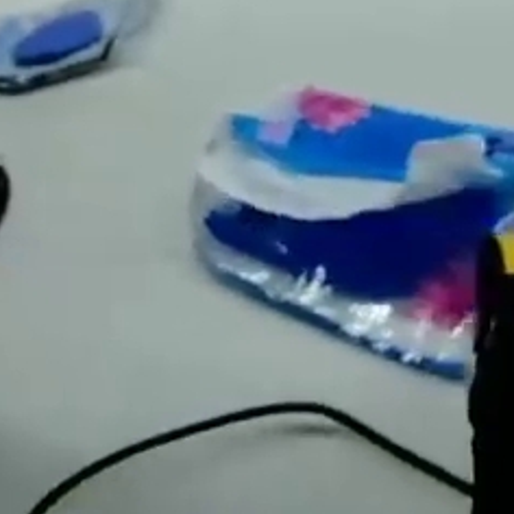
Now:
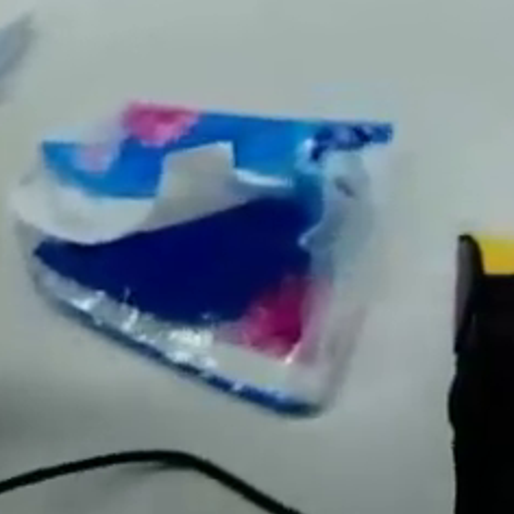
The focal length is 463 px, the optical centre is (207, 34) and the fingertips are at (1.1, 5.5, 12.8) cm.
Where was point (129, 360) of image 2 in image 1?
[301, 331]
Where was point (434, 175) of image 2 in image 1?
out of view
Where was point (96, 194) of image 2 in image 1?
[291, 170]
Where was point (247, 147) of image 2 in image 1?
[421, 143]
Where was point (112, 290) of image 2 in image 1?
[288, 265]
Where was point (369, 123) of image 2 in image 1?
out of view
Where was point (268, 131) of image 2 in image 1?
[440, 131]
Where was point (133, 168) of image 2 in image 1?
[313, 150]
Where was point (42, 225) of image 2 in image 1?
[235, 194]
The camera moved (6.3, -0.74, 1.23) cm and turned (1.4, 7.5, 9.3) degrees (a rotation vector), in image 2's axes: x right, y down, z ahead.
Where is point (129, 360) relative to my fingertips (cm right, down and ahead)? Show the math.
Match in image 1: (301, 331)
Lens distortion: too large to triangulate
Depth by eye: about 13.8 cm
Right of the camera: about -2.9 cm
Down from the camera: about 12.0 cm
Offset = (right, down, depth) - fingertips = (-2.9, 12.0, 13.8) - (1.1, 5.5, 12.8) = (-4.0, 6.5, 1.0) cm
Between the fingers? no
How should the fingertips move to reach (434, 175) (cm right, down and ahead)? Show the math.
Match in image 1: out of view, so can't triangulate
Depth by eye: about 14.7 cm
Right of the camera: about 8.2 cm
Down from the camera: about 5.1 cm
Offset = (right, down, depth) - fingertips = (8.2, 5.1, 14.7) - (1.1, 5.5, 12.8) = (7.1, -0.4, 1.9) cm
Between the fingers? no
